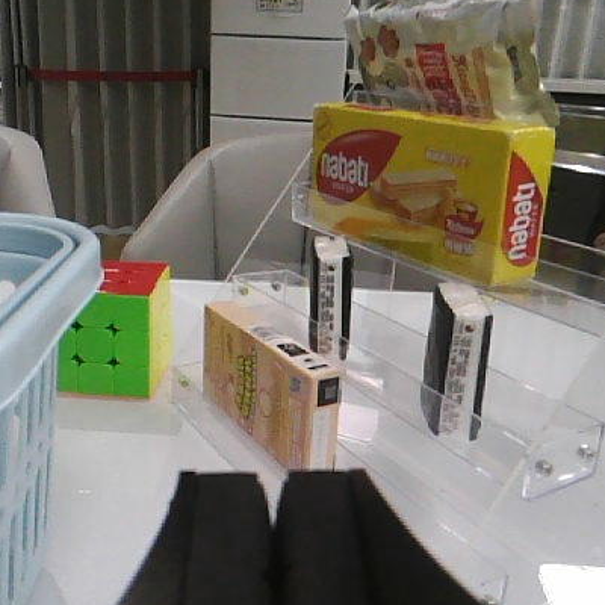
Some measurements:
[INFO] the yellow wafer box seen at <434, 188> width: 9.3 cm
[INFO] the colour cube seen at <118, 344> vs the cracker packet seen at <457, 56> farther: the colour cube
